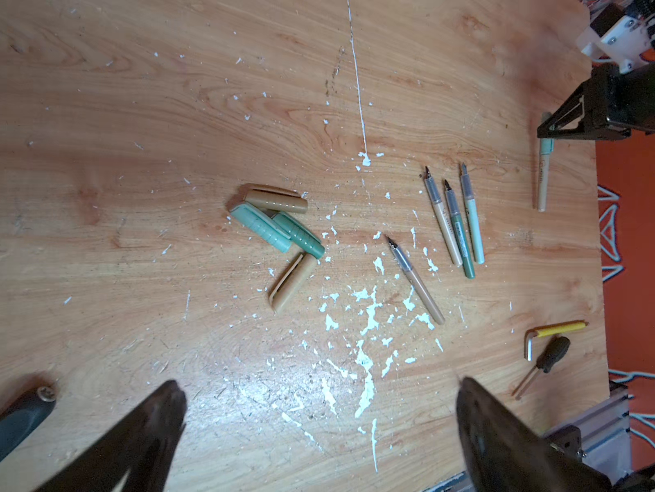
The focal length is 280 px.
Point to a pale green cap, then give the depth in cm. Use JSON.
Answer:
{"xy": [262, 226], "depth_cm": 23.4}

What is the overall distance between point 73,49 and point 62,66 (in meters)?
0.01

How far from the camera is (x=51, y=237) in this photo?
177mm

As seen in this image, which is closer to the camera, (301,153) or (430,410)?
(301,153)

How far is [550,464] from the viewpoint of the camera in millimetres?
68

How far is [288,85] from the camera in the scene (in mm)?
260

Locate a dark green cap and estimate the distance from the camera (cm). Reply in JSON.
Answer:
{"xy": [298, 236], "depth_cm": 25.0}

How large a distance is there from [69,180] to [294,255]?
175 mm

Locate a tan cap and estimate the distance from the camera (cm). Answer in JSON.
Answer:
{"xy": [276, 199], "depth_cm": 24.1}

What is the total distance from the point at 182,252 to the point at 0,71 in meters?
0.15

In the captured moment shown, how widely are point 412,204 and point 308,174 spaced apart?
13.6 cm

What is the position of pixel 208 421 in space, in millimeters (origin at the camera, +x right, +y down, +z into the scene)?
(-97, 132, 222)

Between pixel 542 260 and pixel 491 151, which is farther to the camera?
pixel 542 260

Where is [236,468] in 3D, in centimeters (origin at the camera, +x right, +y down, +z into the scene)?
(-7.7, 17.2, 23.2)

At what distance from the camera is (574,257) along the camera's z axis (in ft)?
1.67

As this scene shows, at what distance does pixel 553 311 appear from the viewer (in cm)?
47.0

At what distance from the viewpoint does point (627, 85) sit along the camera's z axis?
12.88 inches

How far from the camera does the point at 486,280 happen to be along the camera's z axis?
1.286 feet

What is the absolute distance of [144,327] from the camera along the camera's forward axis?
202mm

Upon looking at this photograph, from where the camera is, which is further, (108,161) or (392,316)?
(392,316)
